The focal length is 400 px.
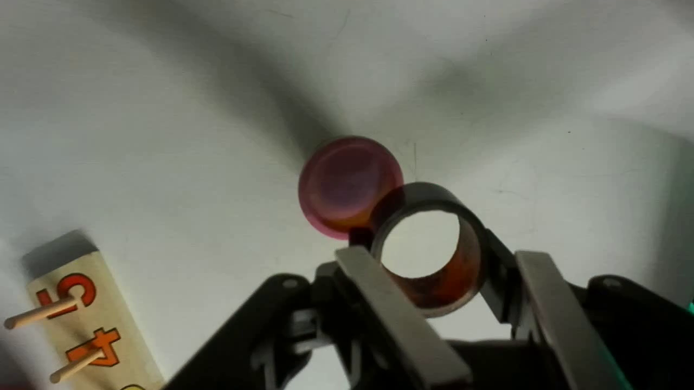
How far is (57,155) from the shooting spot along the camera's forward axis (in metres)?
0.297

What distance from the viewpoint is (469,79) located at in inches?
11.52

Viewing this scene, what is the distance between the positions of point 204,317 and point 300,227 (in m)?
0.098

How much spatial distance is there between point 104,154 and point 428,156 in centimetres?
24.1

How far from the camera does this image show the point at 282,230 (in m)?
0.295

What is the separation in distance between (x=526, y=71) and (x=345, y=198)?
0.188 metres

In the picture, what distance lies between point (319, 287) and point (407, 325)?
0.037 metres

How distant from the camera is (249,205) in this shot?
0.969ft

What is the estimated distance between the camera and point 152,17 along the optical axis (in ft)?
0.971

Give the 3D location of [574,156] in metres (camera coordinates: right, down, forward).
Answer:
(0.166, -0.029, 0.292)

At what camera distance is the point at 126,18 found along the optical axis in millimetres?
296

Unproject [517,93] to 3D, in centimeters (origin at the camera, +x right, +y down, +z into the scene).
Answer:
(12.4, -7.6, 29.2)

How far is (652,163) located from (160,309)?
378 millimetres

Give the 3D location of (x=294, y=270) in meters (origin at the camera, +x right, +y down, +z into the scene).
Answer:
(-0.040, 0.055, 0.295)

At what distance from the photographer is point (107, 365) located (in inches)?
11.24

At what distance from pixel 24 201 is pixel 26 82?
0.089m

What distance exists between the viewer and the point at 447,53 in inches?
11.52

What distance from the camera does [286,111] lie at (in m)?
0.295
